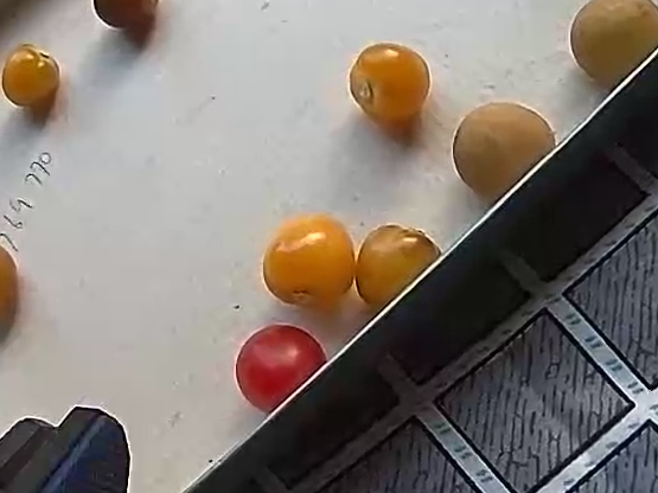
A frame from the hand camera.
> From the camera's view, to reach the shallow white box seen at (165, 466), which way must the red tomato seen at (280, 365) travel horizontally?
Left.
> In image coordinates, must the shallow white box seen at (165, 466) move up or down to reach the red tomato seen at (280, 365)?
Up.
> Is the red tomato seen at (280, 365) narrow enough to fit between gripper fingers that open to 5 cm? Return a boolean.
True
